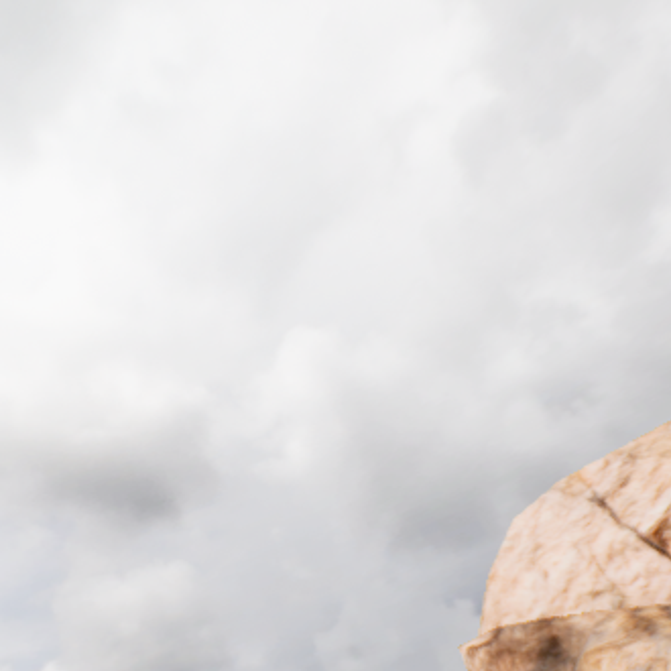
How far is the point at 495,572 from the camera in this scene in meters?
38.9

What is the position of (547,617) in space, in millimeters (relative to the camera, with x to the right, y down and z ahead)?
(10901, 15050, 34498)

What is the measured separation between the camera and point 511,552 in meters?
39.4

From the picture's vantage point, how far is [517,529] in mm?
40823

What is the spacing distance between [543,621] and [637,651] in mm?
8028

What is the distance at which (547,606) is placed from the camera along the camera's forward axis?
34.9 m

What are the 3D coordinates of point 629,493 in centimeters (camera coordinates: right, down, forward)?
(1528, 883, 3683)

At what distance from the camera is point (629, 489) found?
37.1 metres

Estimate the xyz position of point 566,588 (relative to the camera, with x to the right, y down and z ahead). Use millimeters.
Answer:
(11806, 13563, 34821)

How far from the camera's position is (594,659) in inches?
1048

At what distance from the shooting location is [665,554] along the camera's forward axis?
106 ft

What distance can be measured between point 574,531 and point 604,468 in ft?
15.1

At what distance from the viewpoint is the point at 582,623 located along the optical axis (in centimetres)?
3126

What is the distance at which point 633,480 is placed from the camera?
1471 inches
